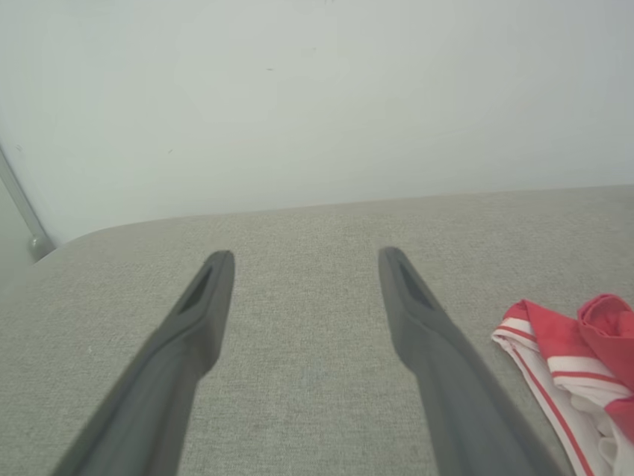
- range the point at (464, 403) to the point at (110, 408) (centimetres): 6.3
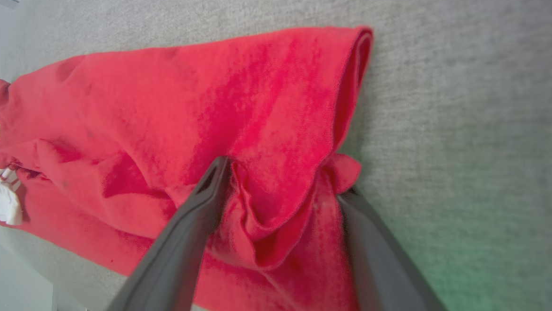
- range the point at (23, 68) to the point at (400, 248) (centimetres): 41.4
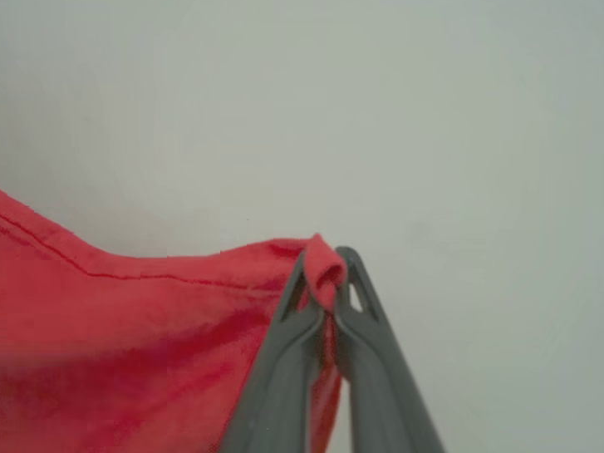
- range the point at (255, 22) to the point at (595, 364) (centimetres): 42.6
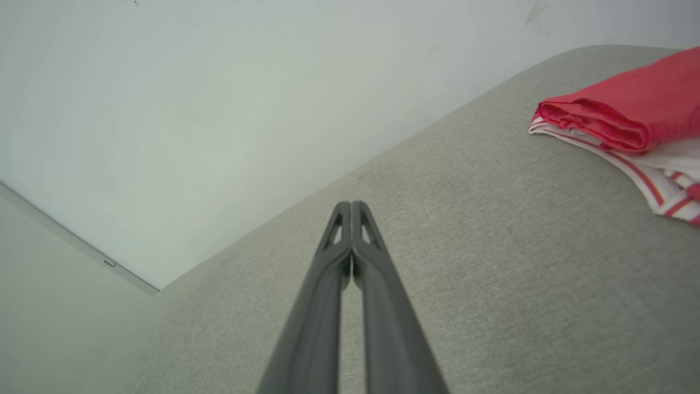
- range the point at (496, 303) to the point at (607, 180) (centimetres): 12.7
